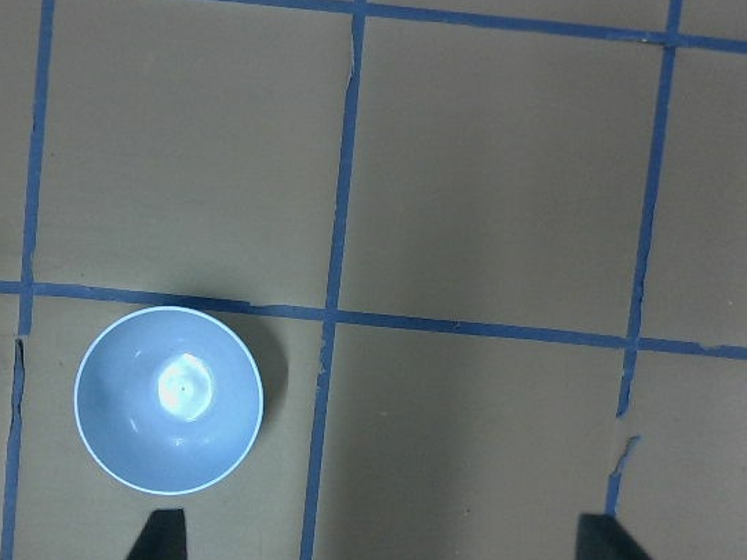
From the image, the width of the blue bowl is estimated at 136 mm.
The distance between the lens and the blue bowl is 510 mm.
